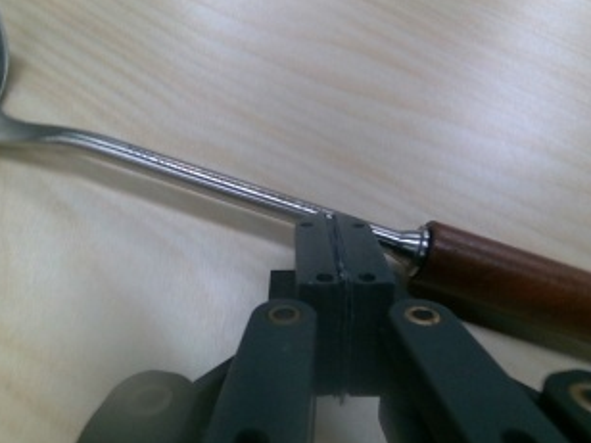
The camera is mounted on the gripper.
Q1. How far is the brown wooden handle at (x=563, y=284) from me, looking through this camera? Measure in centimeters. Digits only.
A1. 10.8

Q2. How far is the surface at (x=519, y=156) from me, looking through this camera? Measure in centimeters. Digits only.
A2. 14.5

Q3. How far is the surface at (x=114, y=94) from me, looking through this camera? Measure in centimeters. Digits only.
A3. 13.6

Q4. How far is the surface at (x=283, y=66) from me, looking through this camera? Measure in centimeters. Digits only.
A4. 15.2

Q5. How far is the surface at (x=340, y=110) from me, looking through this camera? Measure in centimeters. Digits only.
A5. 14.5

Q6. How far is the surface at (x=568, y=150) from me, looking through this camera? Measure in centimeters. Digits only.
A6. 15.0

